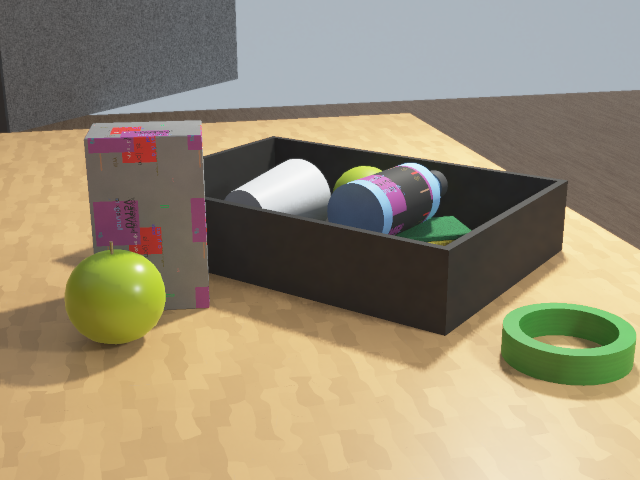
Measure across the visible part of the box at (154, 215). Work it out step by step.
Real span ≈ 9.6 cm
Edge pixels: (91, 218), (205, 213)
Span in pixels = √((205 - 91)² + (218 - 213)²) = 114 px
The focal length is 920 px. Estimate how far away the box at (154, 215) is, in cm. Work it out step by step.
Depth = focal length × real span / span in pixels = 920 × 9.6 / 114 = 77.5 cm
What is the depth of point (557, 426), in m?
0.62
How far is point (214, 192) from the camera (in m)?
1.06
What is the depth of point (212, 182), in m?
1.05
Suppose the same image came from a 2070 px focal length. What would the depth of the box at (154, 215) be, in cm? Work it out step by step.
Depth = focal length × real span / span in pixels = 2070 × 9.6 / 114 = 174.3 cm
